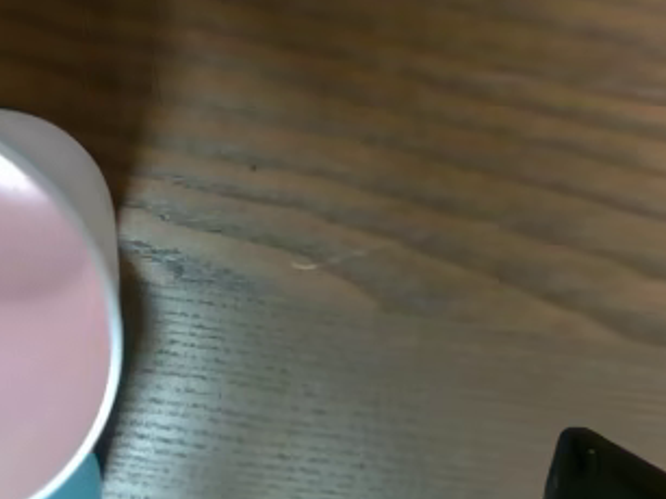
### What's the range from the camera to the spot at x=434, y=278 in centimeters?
21.1 cm

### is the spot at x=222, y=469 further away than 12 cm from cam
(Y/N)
Y

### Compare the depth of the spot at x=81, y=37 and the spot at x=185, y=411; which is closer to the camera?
the spot at x=81, y=37

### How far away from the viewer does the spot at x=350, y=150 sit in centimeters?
19.6 cm

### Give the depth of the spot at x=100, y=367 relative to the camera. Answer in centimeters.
11.8 cm

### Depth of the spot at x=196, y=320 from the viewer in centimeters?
20.1 cm

